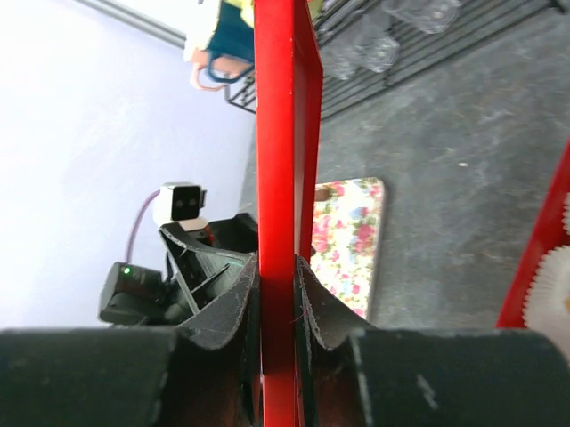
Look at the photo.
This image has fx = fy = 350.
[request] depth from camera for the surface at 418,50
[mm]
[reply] 469 millimetres
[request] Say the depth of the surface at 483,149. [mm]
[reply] 368 millimetres
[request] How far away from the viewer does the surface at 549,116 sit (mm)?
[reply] 320 millimetres
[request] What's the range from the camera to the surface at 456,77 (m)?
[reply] 0.414 metres
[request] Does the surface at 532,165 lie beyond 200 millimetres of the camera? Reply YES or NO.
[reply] YES
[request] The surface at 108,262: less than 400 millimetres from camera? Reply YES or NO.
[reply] NO
